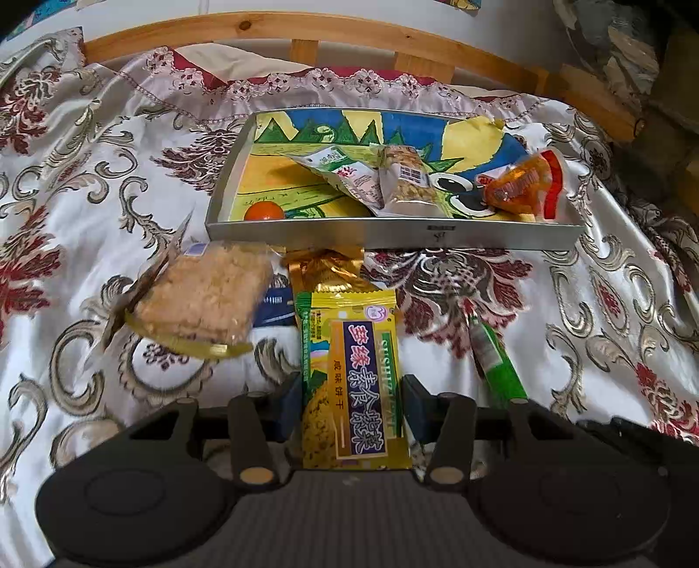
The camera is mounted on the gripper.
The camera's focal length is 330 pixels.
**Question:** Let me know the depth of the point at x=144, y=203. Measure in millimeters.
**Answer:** Roughly 253 mm.

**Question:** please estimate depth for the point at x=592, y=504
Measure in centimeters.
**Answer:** Roughly 4.0 cm.

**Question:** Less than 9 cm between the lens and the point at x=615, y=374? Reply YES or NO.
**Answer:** NO.

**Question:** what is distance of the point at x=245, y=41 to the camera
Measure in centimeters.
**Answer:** Roughly 38.6 cm.

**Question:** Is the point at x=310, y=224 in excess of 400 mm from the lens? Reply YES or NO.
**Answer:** NO.

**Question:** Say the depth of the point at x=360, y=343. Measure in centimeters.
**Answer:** Roughly 15.7 cm.

